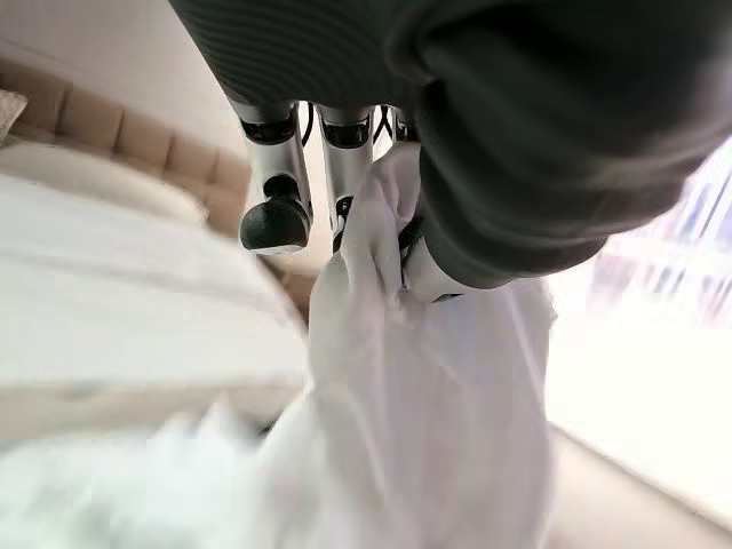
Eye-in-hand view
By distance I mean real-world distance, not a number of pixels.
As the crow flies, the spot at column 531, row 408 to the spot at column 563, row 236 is eighty-five millimetres.
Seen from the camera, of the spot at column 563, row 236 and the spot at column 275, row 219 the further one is the spot at column 275, row 219.
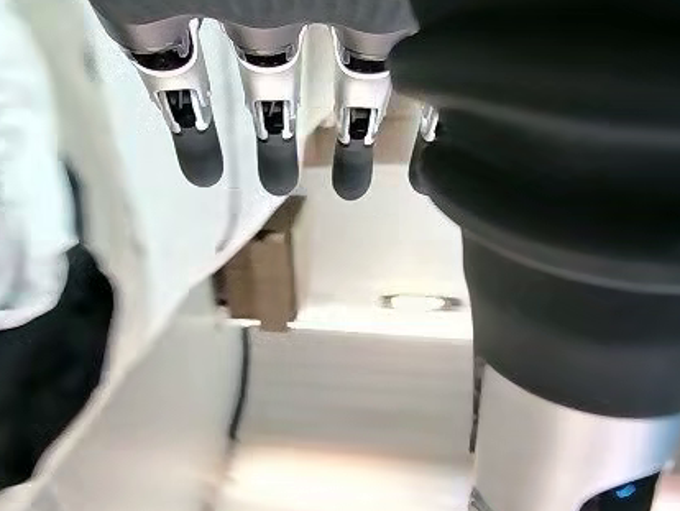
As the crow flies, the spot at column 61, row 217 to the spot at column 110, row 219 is one hundred thirty-seven millimetres.
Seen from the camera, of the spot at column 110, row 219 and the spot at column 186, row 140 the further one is the spot at column 110, row 219.
